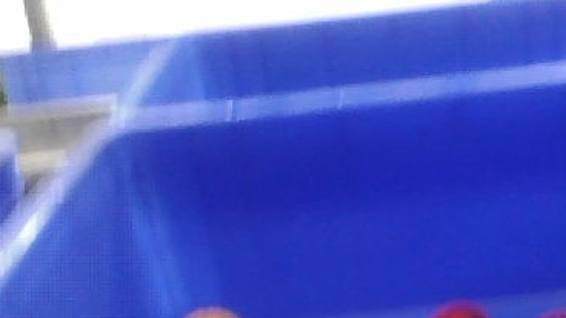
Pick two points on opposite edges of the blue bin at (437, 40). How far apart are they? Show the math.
Real span ≈ 6.4 cm
Edges: (434, 9), (442, 74)
Span in pixels = √((442 − 434)² + (74 − 9)²) = 65 px
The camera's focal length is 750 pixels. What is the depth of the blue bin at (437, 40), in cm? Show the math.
Distance = focal length × real span / span in pixels = 750 × 6.4 / 65 = 73.8 cm
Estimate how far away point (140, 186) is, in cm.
45.6
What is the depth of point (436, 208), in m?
0.49
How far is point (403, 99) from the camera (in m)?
0.45
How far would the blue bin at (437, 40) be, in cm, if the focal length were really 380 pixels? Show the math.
Distance = focal length × real span / span in pixels = 380 × 6.4 / 65 = 37.4 cm
